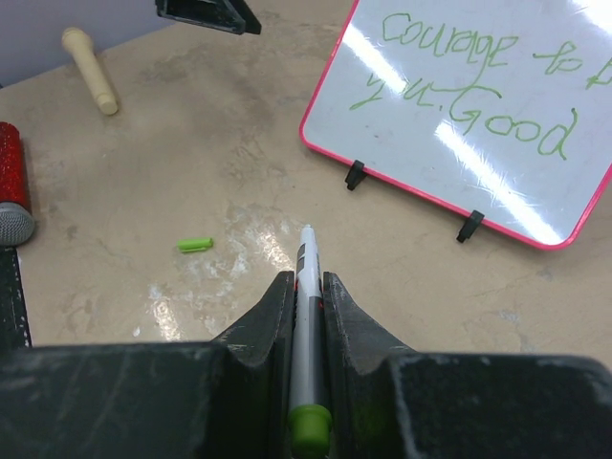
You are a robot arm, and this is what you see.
**which is nearer, pixel (262, 80) or pixel (553, 27)
Reply in plain English.**
I'd say pixel (553, 27).

**Report the depth value at pixel (267, 70). (in inches) Reply in plain English.**
It's about 25.0 inches away.

**Need depth of pixel (240, 169) from the camera. (in inches) Reply in plain English.**
Roughly 20.5 inches from the viewpoint.

**Quick one: depth of pixel (325, 18)? (in inches) Reply in plain English.**
27.8 inches or so.

**i need the depth for pixel (586, 286)
(in inches) Reply in plain English.**
Approximately 15.6 inches.

**Along the viewing direction, how far away is pixel (285, 149)? (in inches) Reply in plain English.**
The depth is 21.0 inches.

